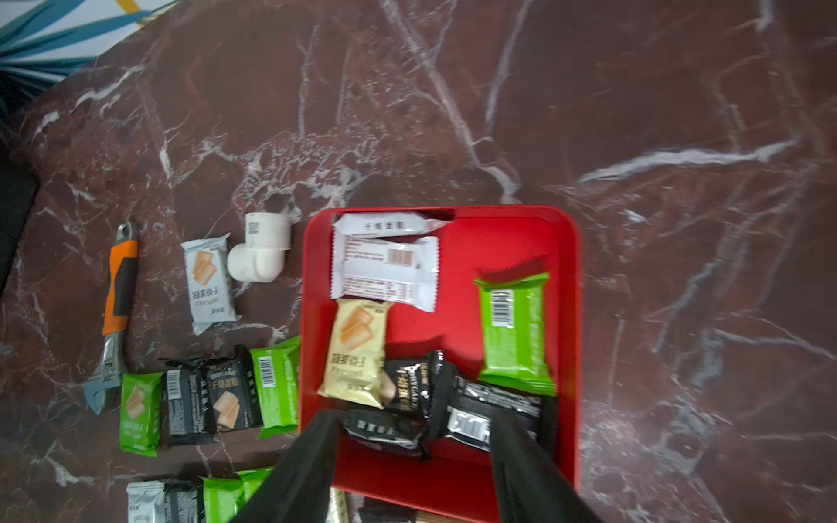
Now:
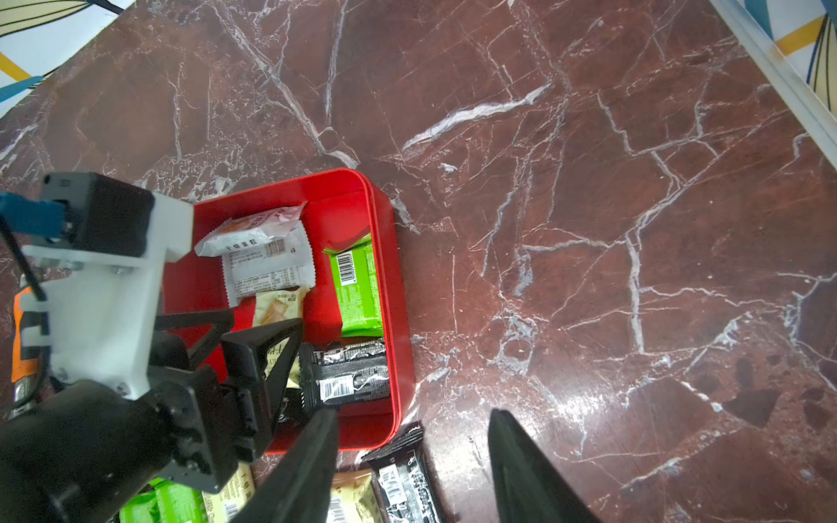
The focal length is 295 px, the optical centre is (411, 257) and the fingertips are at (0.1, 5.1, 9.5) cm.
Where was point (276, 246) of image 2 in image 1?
[402, 256]
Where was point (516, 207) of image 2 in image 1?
[715, 282]
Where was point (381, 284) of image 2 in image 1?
[559, 342]
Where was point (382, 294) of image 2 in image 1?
[557, 352]
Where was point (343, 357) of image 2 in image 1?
[485, 397]
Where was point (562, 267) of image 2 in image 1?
[763, 367]
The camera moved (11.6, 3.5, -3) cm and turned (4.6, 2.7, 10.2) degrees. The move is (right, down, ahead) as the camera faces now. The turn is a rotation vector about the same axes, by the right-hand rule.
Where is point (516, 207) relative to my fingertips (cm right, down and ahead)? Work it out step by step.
Match in image 1: (715, 282)
Lens distortion: small
Corrected for the turn = (715, 282) rotated by (-4.6, -2.7, -10.2) degrees = (690, 253)
Parallax in x = 690 − 516 = 174 px
Pixels from centre = 690 − 411 = 279 px
Depth = (focal length × move right − pixels from centre × move ahead) ÷ parallax = (295 × 11.6 − 279 × (-3)) ÷ 174 = (3422 − (-837)) ÷ 174 = 4259 ÷ 174 = 24.5 cm
Right of the camera ≈ 8.8 cm
Down from the camera ≈ -3.9 cm
Offset = (right, down, depth) − fingertips = (8.8, -3.9, 24.5) − (0.1, 5.1, 9.5) = (8.7, -9.0, 15.0) cm
Is that point where the fingertips would close? no
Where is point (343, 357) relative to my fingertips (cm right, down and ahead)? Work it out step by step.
Match in image 1: (485, 397)
Lens distortion: small
Corrected for the turn = (485, 397) rotated by (-4.6, -2.7, -10.2) degrees = (499, 410)
Parallax in x = 499 − 343 = 156 px
Pixels from centre = 499 − 411 = 88 px
Depth = (focal length × move right − pixels from centre × move ahead) ÷ parallax = (295 × 11.6 − 88 × (-3)) ÷ 156 = (3422 − (-264)) ÷ 156 = 3686 ÷ 156 = 23.6 cm
Right of the camera ≈ -5.4 cm
Down from the camera ≈ 7.5 cm
Offset = (right, down, depth) − fingertips = (-5.4, 7.5, 23.6) − (0.1, 5.1, 9.5) = (-5.5, 2.4, 14.1) cm
Is that point where the fingertips would close? no
